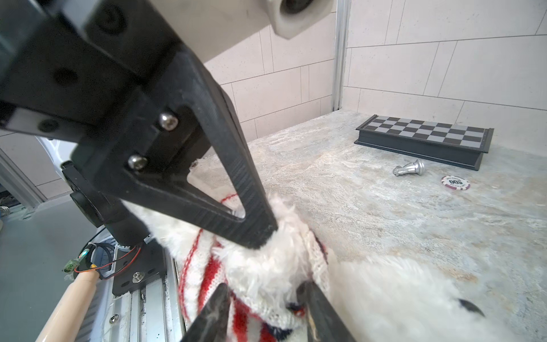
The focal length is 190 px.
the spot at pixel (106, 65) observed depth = 6.6 cm
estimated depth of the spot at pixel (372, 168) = 43.3 cm
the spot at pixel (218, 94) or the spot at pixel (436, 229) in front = the spot at pixel (218, 94)
